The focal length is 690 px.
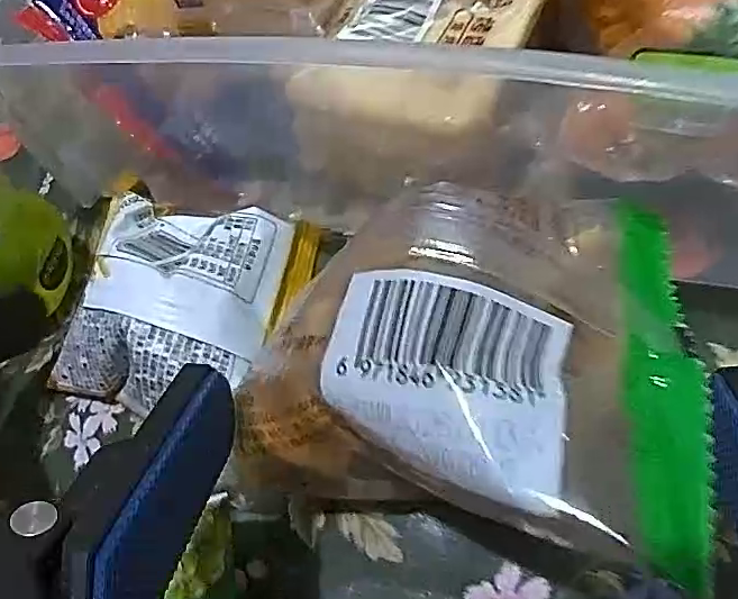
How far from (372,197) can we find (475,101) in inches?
1.96

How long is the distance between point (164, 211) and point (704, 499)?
0.484 ft

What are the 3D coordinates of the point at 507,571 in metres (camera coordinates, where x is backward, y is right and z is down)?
(-0.132, 0.026, 0.056)

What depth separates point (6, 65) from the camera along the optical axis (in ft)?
0.510

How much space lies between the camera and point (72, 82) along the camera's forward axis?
154mm

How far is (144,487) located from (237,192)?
11.1cm

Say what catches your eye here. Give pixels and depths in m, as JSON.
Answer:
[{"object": "bag", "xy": [471, 356], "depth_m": 0.090}]

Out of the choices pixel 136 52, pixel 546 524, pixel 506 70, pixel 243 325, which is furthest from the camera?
pixel 243 325

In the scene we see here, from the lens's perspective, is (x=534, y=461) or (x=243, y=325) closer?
(x=534, y=461)

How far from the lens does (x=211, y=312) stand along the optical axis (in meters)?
0.156

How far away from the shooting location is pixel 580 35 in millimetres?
167

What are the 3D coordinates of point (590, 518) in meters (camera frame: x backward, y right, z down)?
(-0.079, 0.026, 0.027)

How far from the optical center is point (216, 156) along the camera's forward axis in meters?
0.168

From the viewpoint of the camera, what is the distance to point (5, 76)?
162 mm

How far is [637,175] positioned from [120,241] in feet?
0.407

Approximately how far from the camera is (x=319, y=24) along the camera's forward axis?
163mm

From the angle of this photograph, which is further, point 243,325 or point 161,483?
point 243,325

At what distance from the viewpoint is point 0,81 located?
0.166 m
